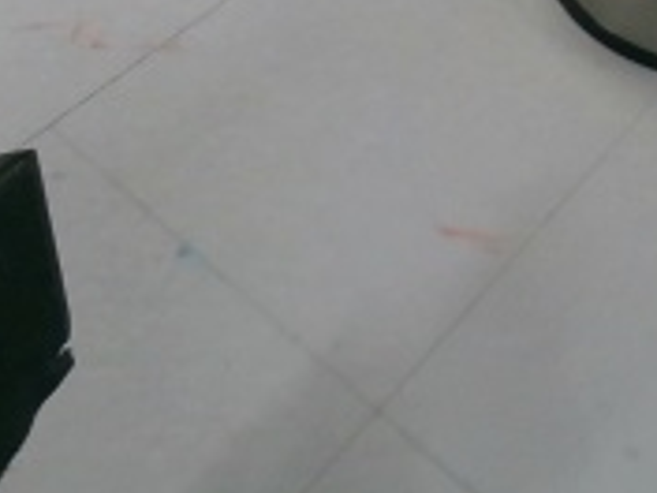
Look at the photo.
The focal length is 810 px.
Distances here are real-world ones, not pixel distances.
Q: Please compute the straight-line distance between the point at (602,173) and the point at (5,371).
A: It comes to 0.136 m.
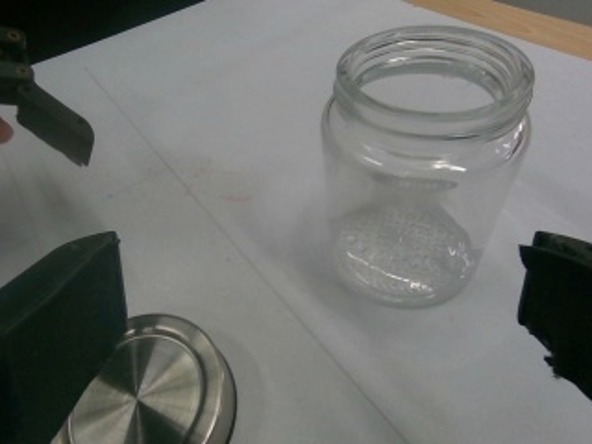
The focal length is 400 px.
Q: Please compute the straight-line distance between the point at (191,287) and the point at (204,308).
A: It comes to 0.015 m.
